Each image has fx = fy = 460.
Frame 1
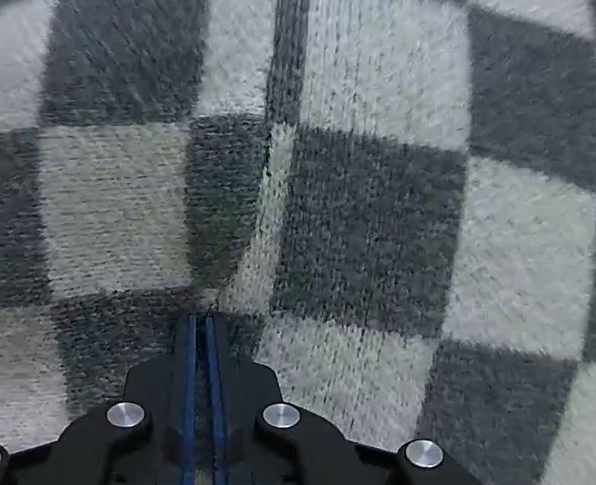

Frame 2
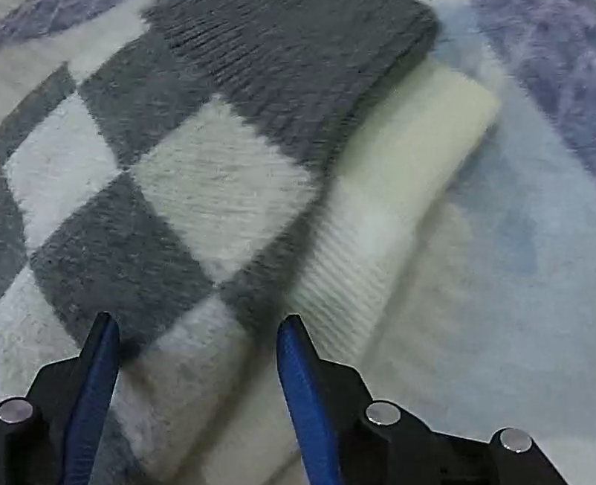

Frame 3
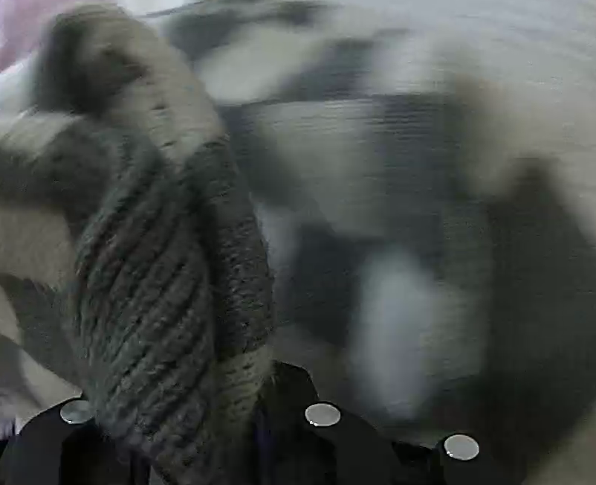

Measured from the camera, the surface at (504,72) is 0.179 metres away.
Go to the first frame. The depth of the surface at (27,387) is 0.109 metres.
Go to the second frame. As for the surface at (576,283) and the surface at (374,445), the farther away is the surface at (576,283).
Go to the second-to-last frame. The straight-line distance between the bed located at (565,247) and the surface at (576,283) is 0.013 metres.
